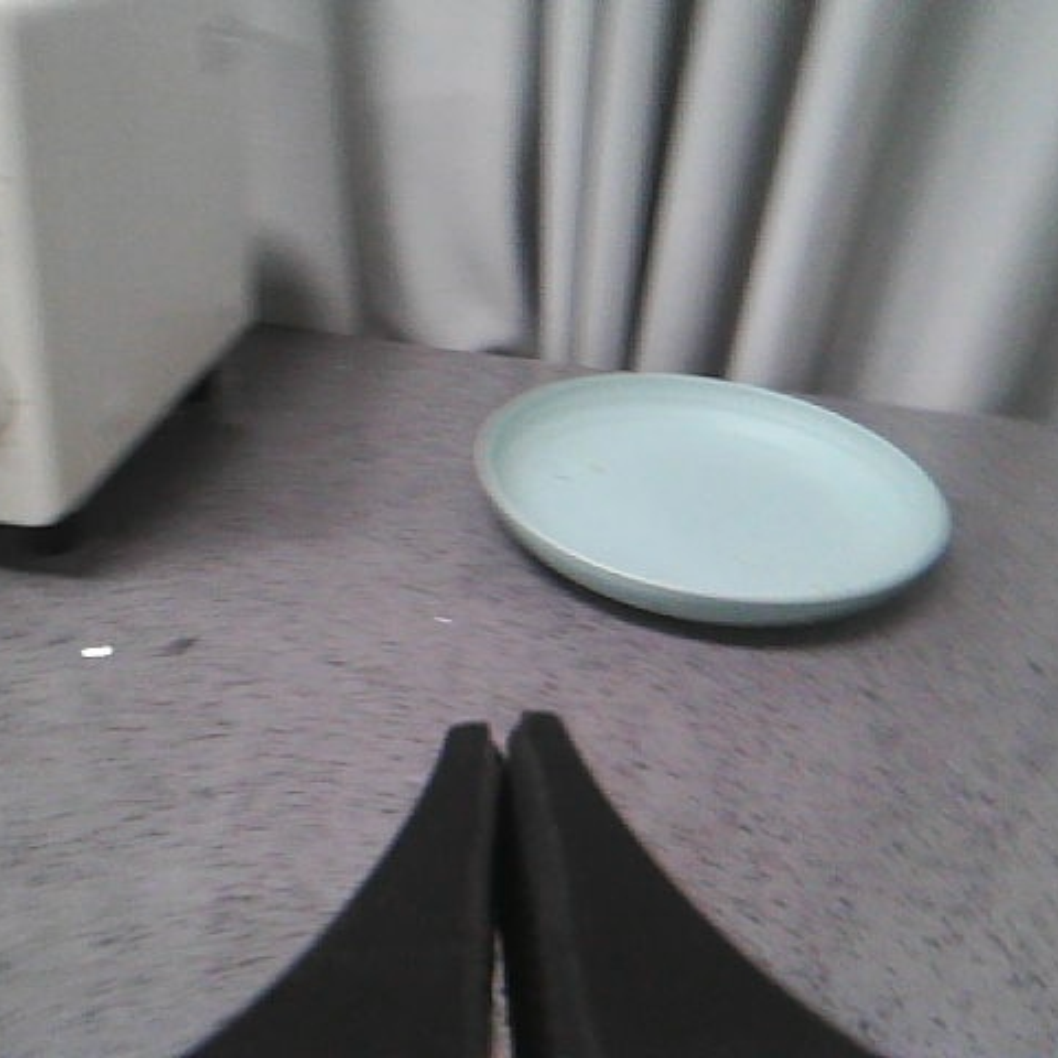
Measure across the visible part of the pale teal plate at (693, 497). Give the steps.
Physical size ≈ 20.1 cm
Edge pixels: (476, 454), (945, 548)
Size in pixels = √((945 − 476)² + (548 − 454)²) = 478 px
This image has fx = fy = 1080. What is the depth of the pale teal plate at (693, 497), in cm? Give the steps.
Distance from the camera = focal length × physical size / size in pixels = 1080 × 20.1 / 478 = 45.4 cm
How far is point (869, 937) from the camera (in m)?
0.306
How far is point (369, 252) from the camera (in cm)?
64.9
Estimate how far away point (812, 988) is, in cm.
29.0
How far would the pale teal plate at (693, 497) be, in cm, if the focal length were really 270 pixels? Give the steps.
Distance from the camera = focal length × physical size / size in pixels = 270 × 20.1 / 478 = 11.4 cm
